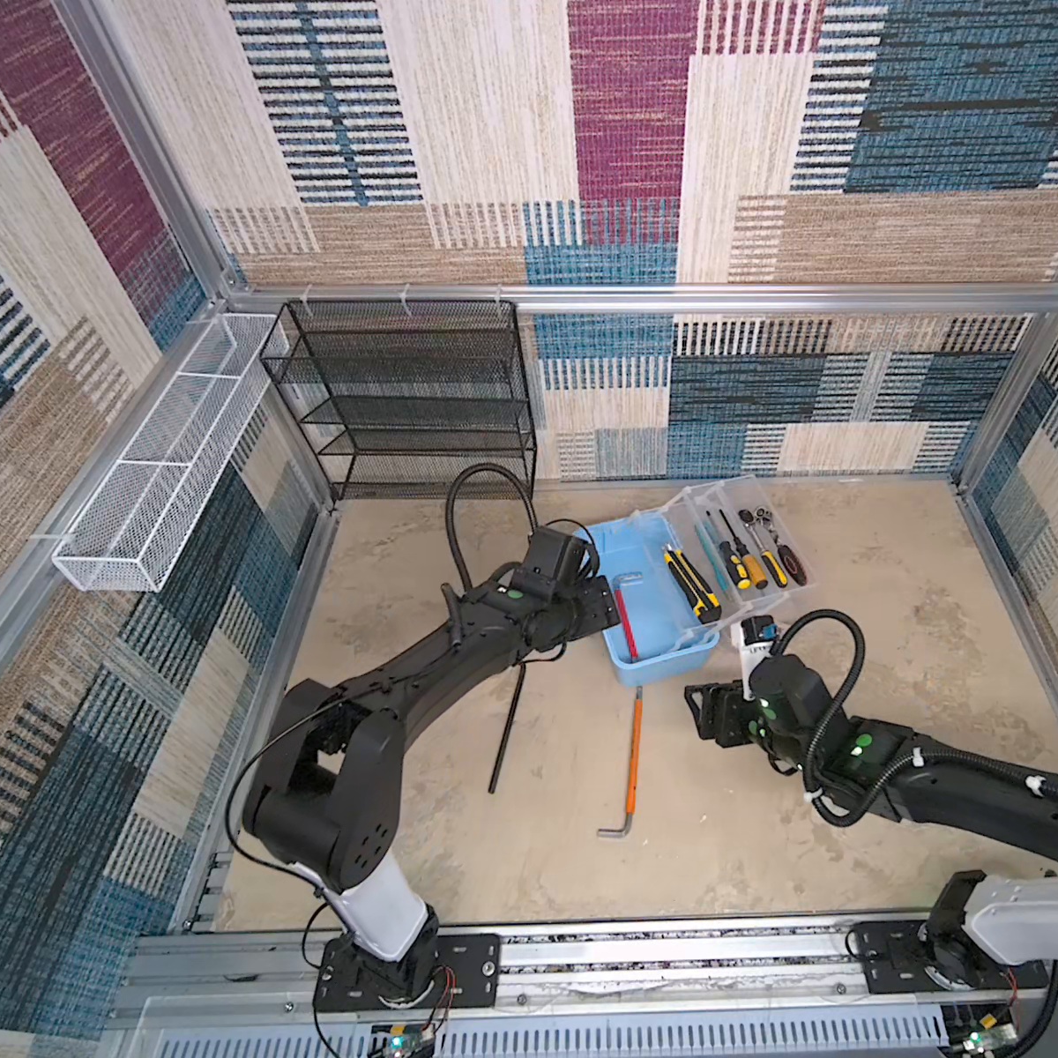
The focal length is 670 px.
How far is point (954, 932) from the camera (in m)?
0.653
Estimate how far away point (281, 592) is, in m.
1.120
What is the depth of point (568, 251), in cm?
92.9
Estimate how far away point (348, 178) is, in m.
0.846
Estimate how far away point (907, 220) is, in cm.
90.6
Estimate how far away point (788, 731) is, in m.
0.655
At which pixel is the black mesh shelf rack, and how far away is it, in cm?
(396, 398), 112.0 cm
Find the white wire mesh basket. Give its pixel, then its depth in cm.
(137, 520), 72.8 cm
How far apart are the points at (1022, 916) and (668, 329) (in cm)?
84.9
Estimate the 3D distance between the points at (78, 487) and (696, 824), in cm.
79.4
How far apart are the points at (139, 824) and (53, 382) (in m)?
0.506
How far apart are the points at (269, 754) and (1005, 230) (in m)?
1.071
